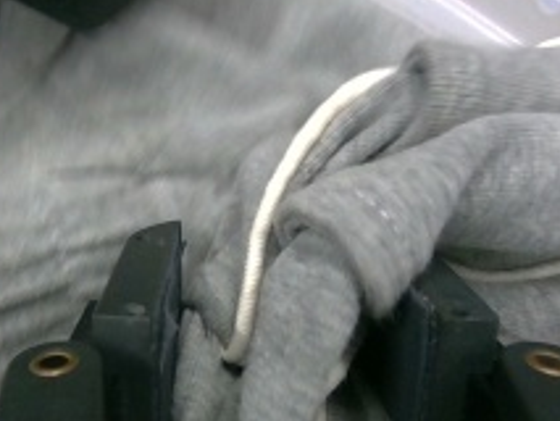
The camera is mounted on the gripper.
- How far is it from the surface at x=453, y=369 over to the surface at x=314, y=361?
- 16 millimeters
- Range to the surface at x=314, y=361?
- 68 millimeters
- I need to know: is the surface at x=482, y=340 nearer the camera than the surface at x=535, y=32 is?
- yep
- camera distance: the surface at x=435, y=6 less than the surface at x=556, y=314?
- nope
- From the camera, how far is the surface at x=453, y=369?
- 69 millimeters
